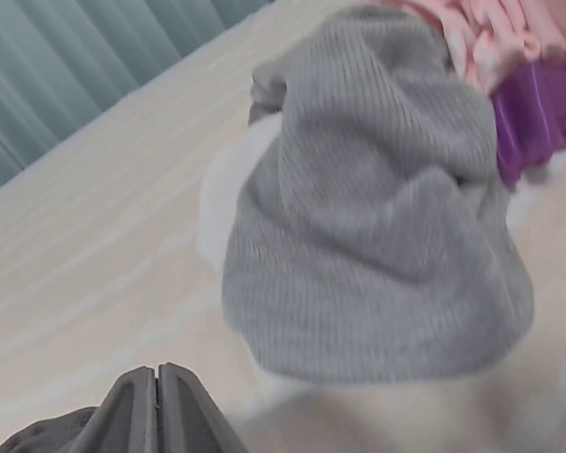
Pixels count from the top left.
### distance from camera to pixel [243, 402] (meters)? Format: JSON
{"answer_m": 0.161}

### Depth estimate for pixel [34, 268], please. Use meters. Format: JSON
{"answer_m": 0.340}

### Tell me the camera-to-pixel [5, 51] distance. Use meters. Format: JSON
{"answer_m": 0.876}

